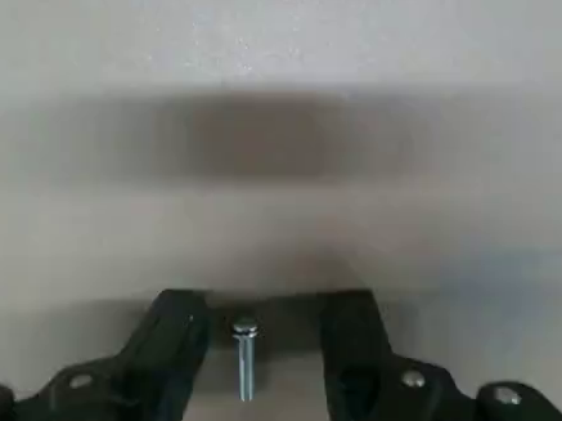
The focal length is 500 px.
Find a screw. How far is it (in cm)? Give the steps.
Location: (246, 328)
Endpoints: (245, 317), (245, 401)
Size in pixels = 401 − 317 = 84 px
Real size ≈ 2.8 cm
Depth = focal length × real size / size in pixels = 500 × 2.8 / 84 = 16.7 cm
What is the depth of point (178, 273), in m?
0.156
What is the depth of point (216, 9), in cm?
14.7
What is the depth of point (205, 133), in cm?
15.1
